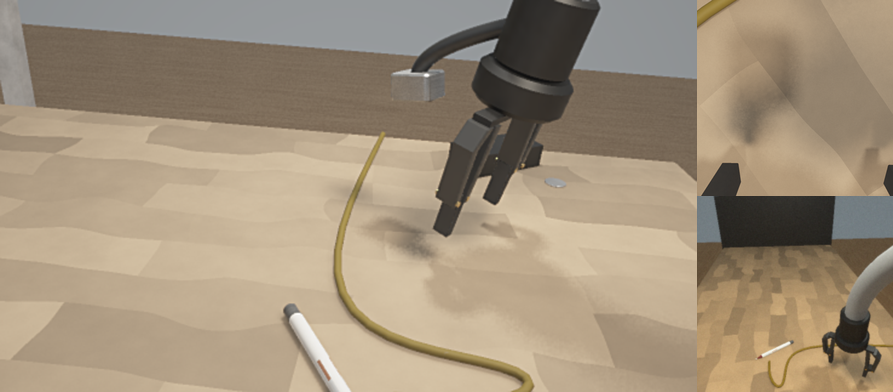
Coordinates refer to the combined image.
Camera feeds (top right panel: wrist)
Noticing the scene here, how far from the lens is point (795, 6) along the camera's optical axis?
10.8 centimetres

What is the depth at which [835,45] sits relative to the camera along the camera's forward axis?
0.365ft

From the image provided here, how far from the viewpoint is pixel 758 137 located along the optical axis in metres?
0.12

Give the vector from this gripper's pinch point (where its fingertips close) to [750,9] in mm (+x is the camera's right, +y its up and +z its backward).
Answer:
(-37, 96, -10)

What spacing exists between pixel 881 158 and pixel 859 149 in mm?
17

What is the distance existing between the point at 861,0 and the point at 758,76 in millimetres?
78

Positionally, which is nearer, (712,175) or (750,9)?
(750,9)

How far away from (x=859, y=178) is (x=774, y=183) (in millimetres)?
62

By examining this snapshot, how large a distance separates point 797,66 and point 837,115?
4.2cm

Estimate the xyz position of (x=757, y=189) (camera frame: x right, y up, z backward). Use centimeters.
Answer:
(-2.7, -6.7, -13.3)

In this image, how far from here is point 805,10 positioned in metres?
0.11

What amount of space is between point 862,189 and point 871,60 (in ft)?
0.30

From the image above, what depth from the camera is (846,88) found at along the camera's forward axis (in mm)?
116

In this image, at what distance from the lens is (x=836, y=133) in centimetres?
12.2

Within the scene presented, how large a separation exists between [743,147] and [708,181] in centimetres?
4.0

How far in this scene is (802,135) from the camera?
0.406ft

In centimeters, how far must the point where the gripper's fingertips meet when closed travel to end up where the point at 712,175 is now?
7.9

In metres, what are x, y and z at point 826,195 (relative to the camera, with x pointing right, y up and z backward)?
(0.023, -0.072, -0.132)

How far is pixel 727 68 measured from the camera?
0.12 m

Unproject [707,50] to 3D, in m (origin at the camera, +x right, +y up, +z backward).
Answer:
(-0.056, 0.030, -0.116)

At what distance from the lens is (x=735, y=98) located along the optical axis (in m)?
0.12
